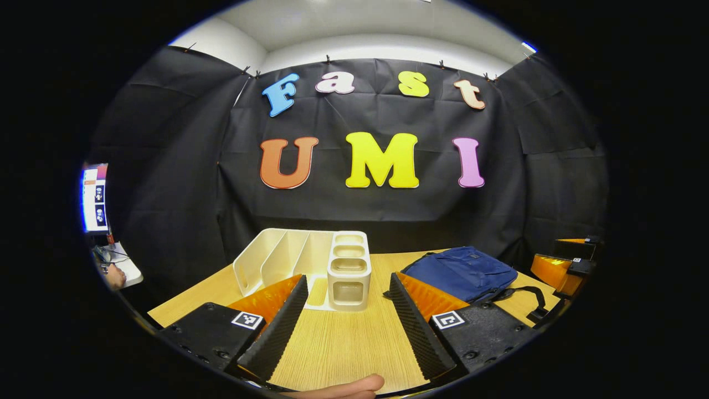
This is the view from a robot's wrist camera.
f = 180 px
Q1. Is point (282, 272) nearer to the camera than the schoolbag at (462, 272), or the other way round?
A1. The schoolbag at (462, 272).

Q2. For this image, determine the depth of point (350, 272). (in inches)
A2. About 14.1 inches.

Q3. What's the range from the camera to point (360, 247)? (in inches)
A3. About 17.7 inches.

Q4. Depth of point (246, 89) from the viewer? (in inches)
A4. About 31.0 inches.

Q5. i need the depth for point (427, 213)
(in inches)
A5. About 30.5 inches.

Q6. What's the camera's distance to point (301, 178)? (in inches)
A6. About 30.7 inches.

